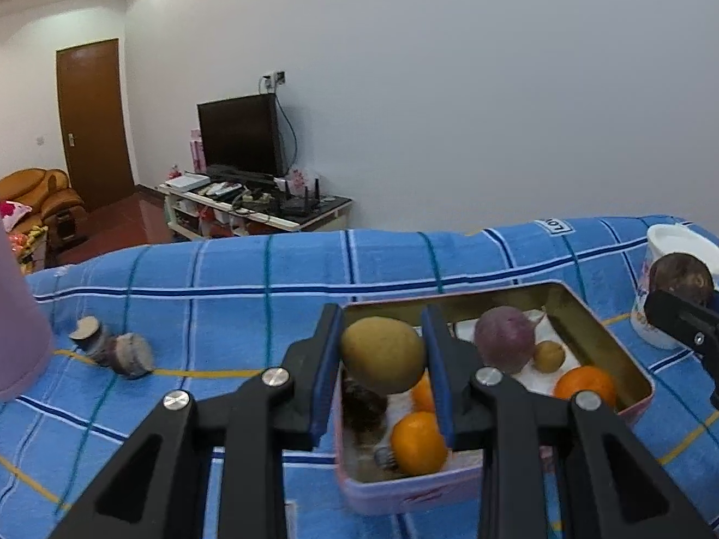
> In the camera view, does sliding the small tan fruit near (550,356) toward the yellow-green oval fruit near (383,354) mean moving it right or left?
left
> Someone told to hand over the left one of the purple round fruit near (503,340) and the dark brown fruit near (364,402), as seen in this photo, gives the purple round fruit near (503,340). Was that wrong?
yes
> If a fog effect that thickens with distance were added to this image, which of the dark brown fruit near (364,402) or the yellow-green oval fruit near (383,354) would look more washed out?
the dark brown fruit
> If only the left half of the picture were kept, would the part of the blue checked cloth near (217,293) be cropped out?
no
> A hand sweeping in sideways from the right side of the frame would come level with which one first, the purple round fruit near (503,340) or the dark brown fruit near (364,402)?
the purple round fruit
